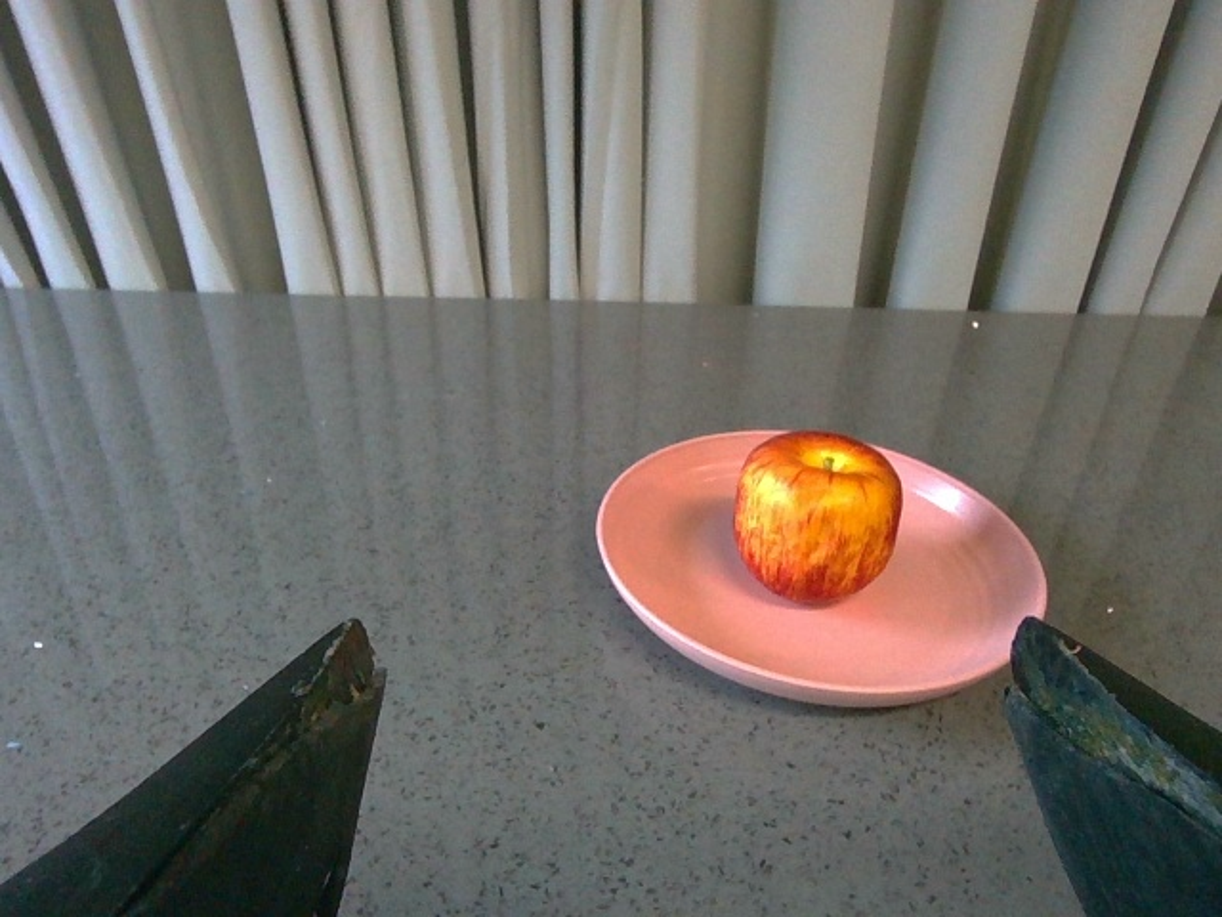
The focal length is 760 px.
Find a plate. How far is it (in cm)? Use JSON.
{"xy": [930, 629], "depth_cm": 32.2}
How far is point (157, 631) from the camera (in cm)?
32.0
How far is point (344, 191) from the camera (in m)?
0.680
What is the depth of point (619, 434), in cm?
49.0
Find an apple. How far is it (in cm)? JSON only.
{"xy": [821, 495], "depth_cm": 30.1}
